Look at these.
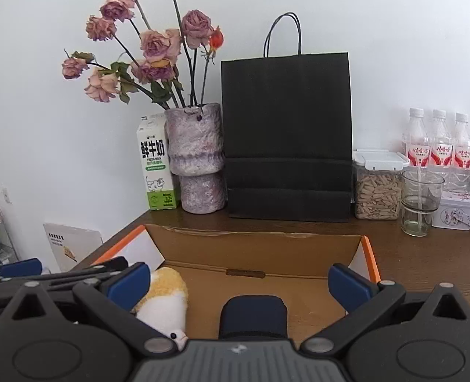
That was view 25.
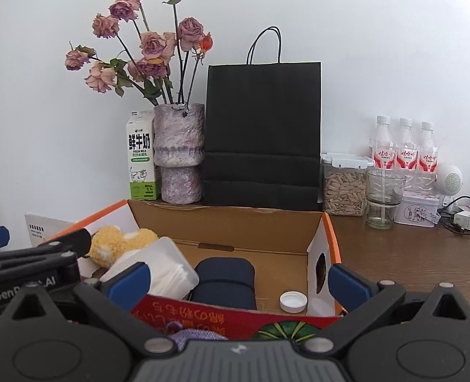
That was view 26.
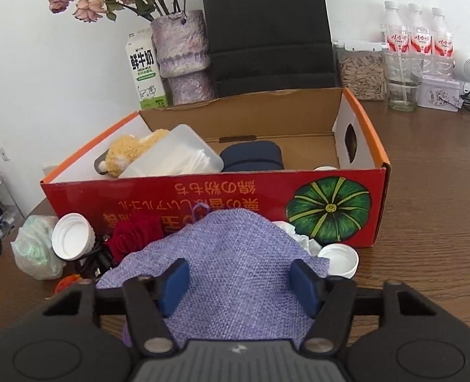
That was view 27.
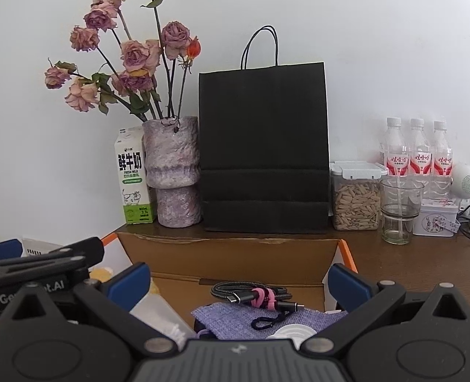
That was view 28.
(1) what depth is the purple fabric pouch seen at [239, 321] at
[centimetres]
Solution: 23.7 centimetres.
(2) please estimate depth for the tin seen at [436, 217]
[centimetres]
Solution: 43.0 centimetres.
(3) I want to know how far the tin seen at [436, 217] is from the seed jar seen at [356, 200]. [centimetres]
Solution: 17.9 centimetres.
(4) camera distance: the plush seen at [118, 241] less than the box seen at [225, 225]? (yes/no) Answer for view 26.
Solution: Yes.
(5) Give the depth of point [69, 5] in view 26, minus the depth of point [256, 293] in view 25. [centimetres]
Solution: 37.2 centimetres.
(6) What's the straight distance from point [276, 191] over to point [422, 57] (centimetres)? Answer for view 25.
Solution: 46.2 centimetres.
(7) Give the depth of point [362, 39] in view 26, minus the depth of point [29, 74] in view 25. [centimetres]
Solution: -25.8 centimetres.
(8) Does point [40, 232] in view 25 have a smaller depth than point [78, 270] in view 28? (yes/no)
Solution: No.
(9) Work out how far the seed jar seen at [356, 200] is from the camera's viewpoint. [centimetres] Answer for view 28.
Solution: 49.6 centimetres.
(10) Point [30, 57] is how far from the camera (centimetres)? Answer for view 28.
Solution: 73.9 centimetres.
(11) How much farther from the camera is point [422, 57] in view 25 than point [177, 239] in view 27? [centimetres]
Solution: 27.8 centimetres.
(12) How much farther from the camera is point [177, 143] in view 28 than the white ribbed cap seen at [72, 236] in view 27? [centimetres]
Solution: 34.8 centimetres.
